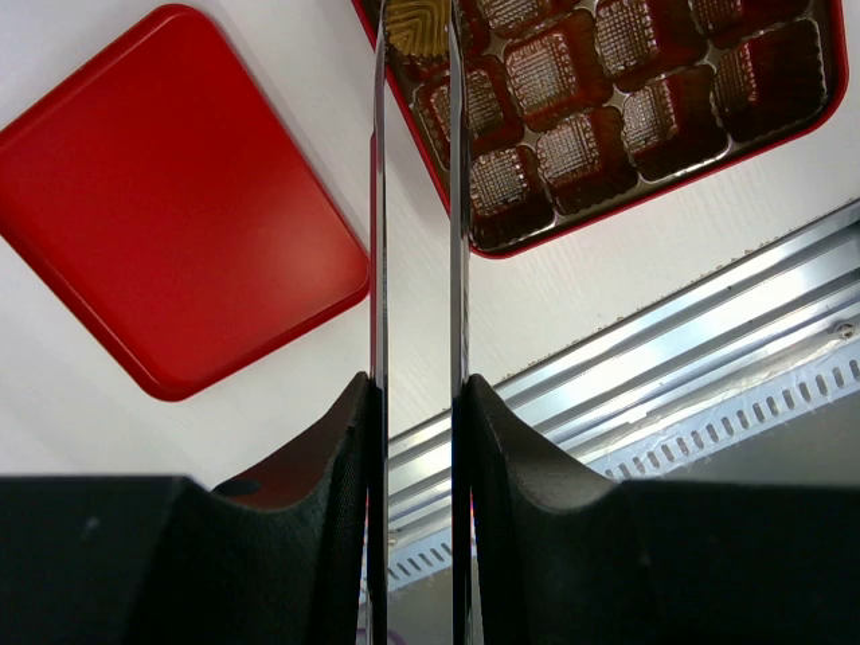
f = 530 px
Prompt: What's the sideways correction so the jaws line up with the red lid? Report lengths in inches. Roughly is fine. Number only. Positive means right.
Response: -6

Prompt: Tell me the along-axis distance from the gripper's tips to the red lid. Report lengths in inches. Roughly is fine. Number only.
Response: 7

